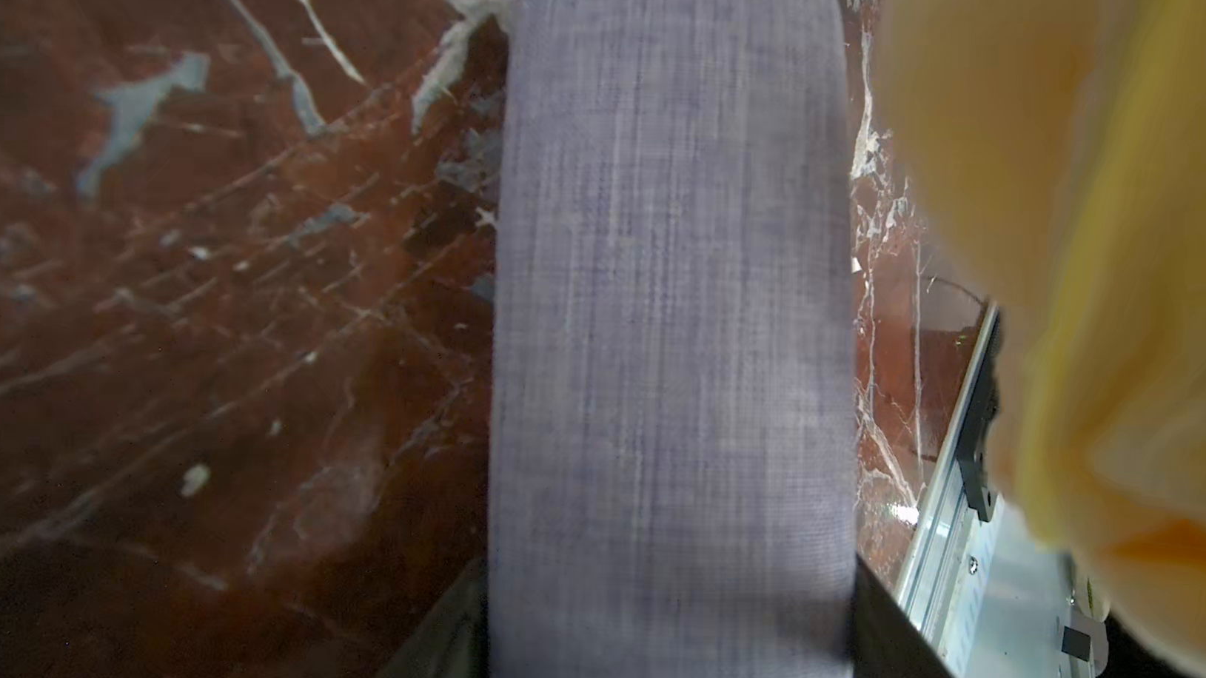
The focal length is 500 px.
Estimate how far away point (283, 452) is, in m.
0.076
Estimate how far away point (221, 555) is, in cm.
7.2
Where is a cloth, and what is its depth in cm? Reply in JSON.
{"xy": [675, 412], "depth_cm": 6.9}
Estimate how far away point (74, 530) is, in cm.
6.2
